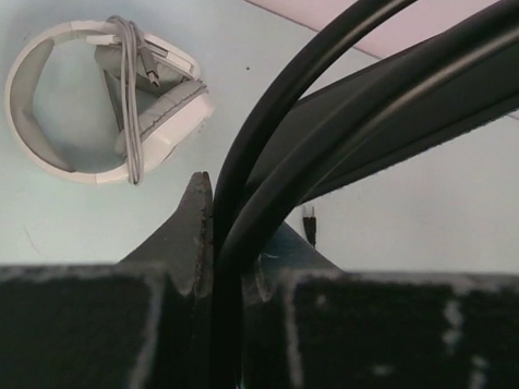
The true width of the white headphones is 0.176m.
